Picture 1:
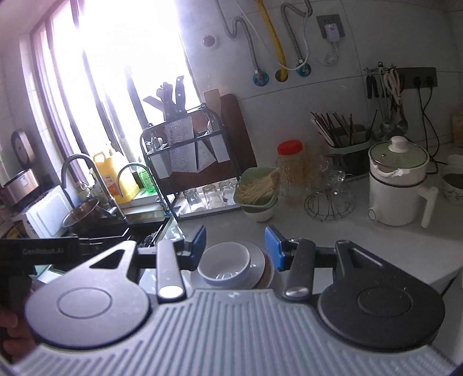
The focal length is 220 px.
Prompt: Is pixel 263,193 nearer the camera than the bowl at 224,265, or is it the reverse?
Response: bowl at 224,265

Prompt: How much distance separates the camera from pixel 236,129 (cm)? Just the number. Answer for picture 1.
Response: 73.9

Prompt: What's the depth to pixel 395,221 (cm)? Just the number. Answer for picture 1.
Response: 43.9

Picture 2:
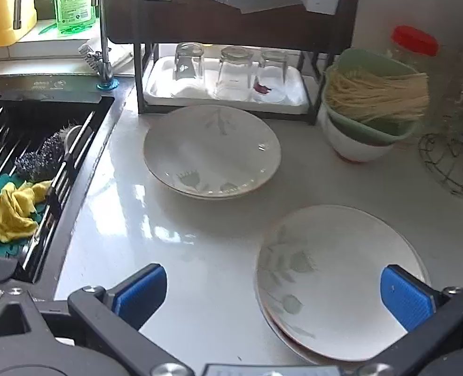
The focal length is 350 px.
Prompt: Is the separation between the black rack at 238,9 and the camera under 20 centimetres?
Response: no

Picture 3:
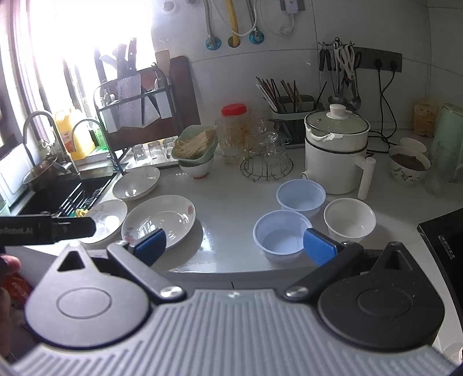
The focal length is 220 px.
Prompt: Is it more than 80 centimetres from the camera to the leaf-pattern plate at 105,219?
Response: no

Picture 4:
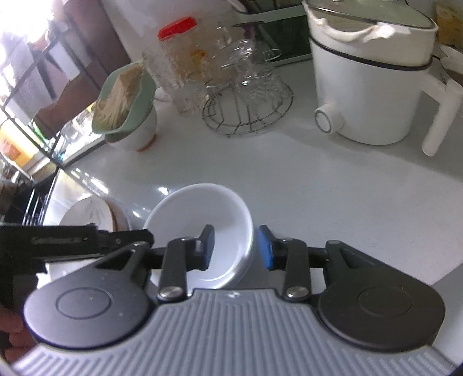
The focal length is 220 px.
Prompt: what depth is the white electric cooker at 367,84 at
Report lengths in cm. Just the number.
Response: 18.2

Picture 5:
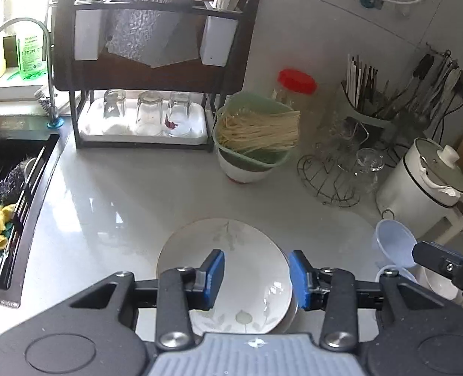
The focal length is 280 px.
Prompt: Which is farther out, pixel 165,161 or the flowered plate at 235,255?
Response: pixel 165,161

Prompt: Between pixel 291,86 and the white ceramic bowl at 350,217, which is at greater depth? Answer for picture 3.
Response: pixel 291,86

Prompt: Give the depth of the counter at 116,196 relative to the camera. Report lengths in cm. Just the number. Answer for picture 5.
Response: 46.1

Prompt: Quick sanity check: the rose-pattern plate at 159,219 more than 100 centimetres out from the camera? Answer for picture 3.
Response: no

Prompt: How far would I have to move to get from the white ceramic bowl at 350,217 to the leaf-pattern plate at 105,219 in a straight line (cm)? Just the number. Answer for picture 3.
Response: 68.4

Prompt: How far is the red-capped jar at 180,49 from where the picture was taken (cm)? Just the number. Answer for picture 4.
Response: 35.4

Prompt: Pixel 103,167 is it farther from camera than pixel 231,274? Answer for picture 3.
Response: yes

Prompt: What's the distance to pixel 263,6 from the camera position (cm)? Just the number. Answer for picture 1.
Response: 51.8

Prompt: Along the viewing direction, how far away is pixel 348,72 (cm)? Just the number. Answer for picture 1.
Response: 62.6

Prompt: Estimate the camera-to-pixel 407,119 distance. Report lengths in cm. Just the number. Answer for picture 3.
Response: 74.9

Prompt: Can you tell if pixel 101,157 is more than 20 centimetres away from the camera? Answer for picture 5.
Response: yes

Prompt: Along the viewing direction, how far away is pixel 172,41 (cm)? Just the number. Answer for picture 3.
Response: 65.3

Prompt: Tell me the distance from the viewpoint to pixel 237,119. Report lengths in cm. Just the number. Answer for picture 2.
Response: 52.1

